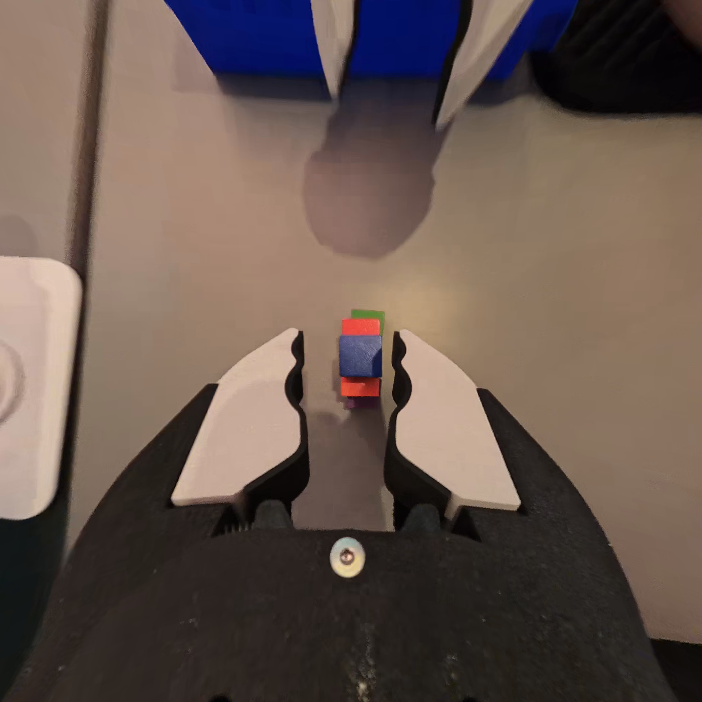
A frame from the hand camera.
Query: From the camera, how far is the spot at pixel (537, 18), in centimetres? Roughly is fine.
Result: Looks like 20 cm.
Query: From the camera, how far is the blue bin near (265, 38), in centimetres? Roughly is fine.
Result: Looks like 23 cm.
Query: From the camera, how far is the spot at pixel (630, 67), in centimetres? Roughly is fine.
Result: Looks like 23 cm.
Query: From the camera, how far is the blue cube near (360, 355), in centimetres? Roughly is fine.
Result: Looks like 17 cm.
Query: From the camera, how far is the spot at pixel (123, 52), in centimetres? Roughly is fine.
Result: Looks like 28 cm.
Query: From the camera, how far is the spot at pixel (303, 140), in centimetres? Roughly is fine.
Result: Looks like 26 cm.
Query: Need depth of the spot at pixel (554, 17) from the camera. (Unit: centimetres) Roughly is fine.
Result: About 20 cm from the camera.
